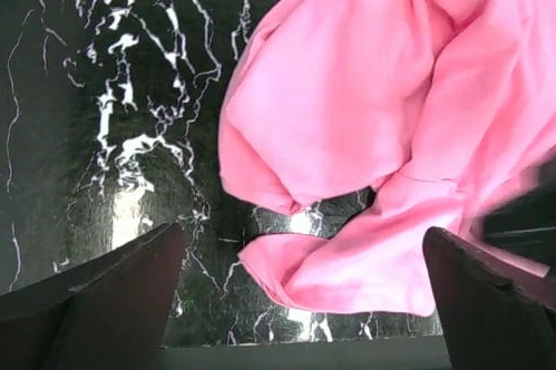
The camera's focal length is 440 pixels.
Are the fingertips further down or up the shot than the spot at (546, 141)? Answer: In the shot, the fingertips appear further down.
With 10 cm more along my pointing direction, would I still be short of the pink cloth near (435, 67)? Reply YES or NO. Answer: YES
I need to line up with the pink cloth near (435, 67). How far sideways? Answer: It comes to 0.100 m right.
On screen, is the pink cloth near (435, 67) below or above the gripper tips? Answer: The pink cloth near (435, 67) appears above the gripper tips in the image.
